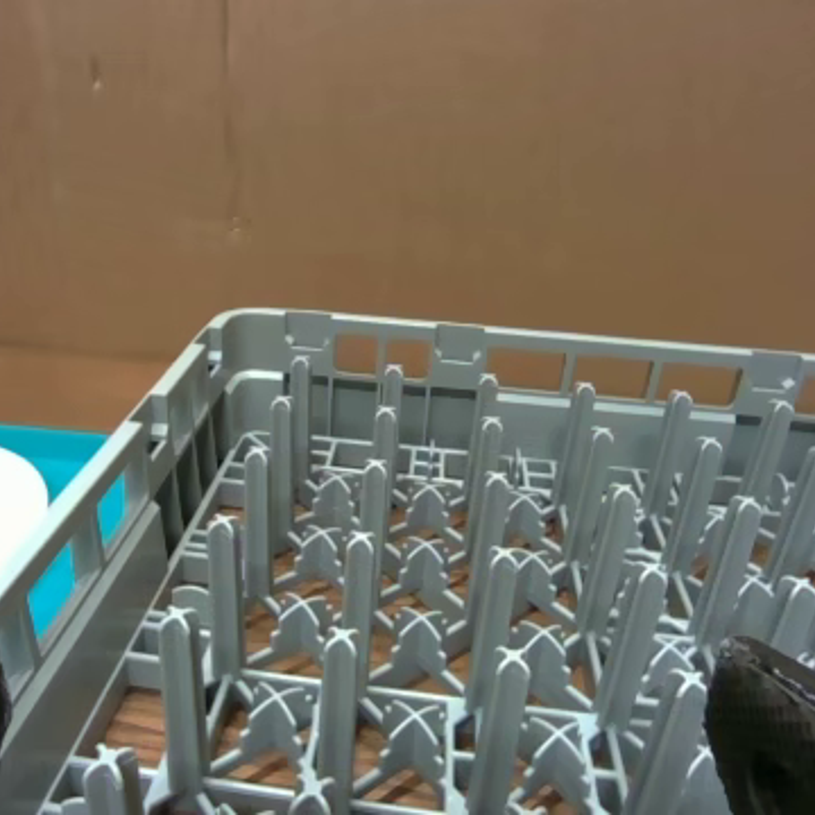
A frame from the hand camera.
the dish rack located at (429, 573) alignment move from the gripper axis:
3.6 cm right, 15.5 cm down.
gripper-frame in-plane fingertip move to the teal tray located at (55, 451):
19.7 cm left, 15.6 cm down.
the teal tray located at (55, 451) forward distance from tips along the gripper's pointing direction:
35.1 cm.
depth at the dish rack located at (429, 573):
36.3 cm.
